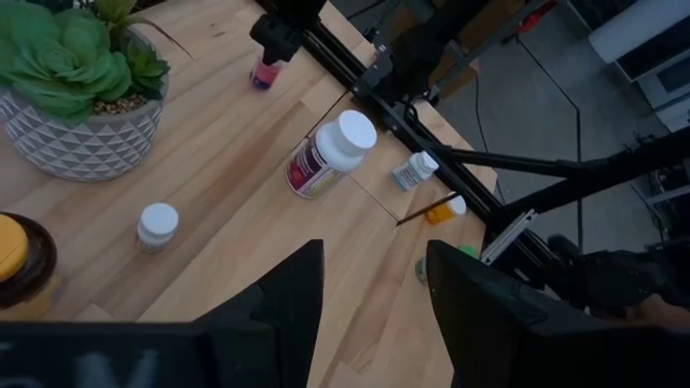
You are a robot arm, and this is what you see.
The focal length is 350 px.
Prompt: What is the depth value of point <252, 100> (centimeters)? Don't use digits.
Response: Fifty-six centimetres.

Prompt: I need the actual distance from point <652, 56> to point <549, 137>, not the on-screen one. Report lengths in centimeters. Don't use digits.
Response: Two hundred ninety-one centimetres.

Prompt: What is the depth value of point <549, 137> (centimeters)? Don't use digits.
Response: Three hundred seventy-one centimetres.

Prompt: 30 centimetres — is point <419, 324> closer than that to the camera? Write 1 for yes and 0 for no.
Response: 0

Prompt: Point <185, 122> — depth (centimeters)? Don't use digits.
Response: Forty-eight centimetres.

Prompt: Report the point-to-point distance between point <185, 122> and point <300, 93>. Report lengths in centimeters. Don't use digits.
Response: Twenty-two centimetres.

